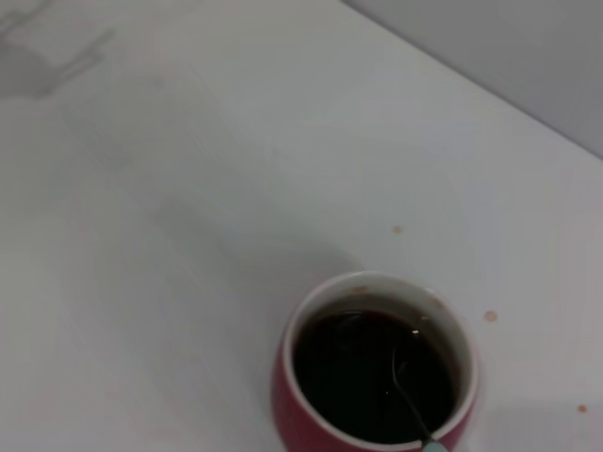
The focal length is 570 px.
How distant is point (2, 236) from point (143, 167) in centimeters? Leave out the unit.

9.6

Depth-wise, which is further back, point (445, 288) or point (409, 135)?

point (409, 135)

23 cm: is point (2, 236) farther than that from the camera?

Yep.

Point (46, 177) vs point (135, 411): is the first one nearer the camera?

Nope.

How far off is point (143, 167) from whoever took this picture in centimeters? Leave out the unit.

38.7

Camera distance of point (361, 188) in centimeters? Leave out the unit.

38.4

